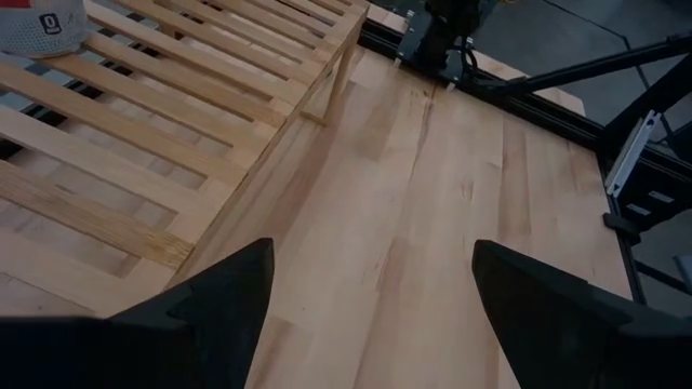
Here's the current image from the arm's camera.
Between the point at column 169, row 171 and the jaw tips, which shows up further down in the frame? the jaw tips
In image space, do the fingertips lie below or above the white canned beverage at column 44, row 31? below
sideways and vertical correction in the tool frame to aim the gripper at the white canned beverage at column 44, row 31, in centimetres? 17.5 cm to the left / 7.6 cm up
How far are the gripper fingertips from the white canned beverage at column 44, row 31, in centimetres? 22.1 cm
